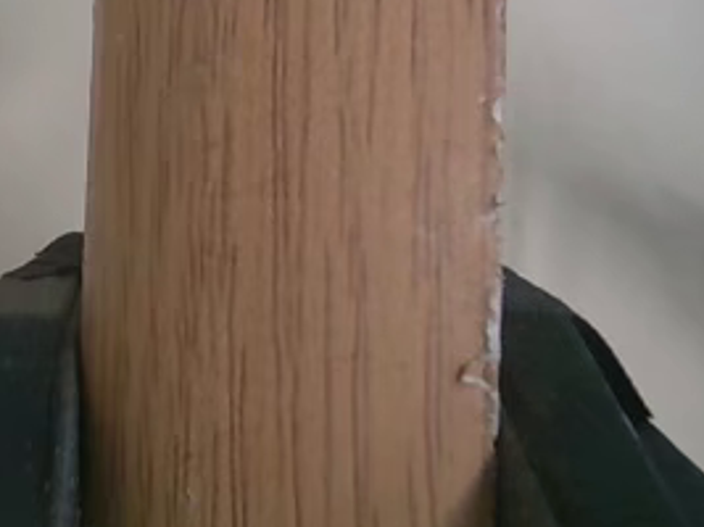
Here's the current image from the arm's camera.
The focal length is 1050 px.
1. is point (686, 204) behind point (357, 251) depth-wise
yes
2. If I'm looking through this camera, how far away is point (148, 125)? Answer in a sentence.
Point (148, 125) lies at roughly 7.4 centimeters from the camera.
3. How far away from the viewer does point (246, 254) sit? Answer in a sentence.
The distance from the camera to point (246, 254) is 7.3 centimeters.
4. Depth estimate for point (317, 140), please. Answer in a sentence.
The image puts point (317, 140) at a depth of 7.4 centimeters.
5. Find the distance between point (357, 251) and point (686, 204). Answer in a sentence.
Taking depth into account, point (357, 251) and point (686, 204) are 38.5 centimeters apart.
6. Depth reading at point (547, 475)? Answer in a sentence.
Relative to the camera, point (547, 475) sits at a depth of 7.0 centimeters.
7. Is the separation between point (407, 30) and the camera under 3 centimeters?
no
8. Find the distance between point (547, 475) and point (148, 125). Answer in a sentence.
The distance from point (547, 475) to point (148, 125) is 3.6 centimeters.
